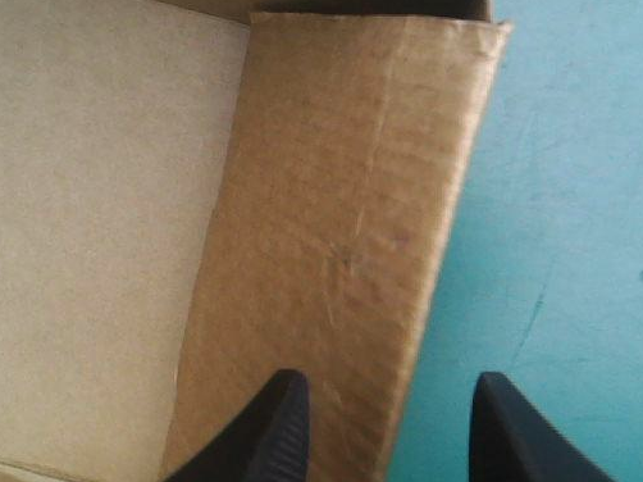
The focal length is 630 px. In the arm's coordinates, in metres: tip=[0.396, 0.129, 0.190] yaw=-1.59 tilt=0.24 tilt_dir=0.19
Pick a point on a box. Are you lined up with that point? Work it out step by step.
Box: pixel (196, 228)
Where the gripper would land: (388, 416)
Error right in the image ≈ -0.071 m
Error up in the image ≈ 0.026 m
Image right, in the arm's axes = (cos(yaw), sin(yaw)) = (cos(-1.59), sin(-1.59)) = (-0.019, -1.000)
Image up, in the arm's axes = (-sin(yaw), cos(yaw)) = (1.000, -0.019)
Move = error right × image right + error up × image up = -0.071 × (-0.019, -1.000) + 0.026 × (1.000, -0.019) = (0.027, 0.071) m
Goal = tip + move = (0.396, 0.129) + (0.027, 0.071) = (0.423, 0.200) m
Length of the move = √(0.027² + 0.071²) = 0.076 m
Lined up (within 0.02 m)? 0.076 ≥ 0.02, so no
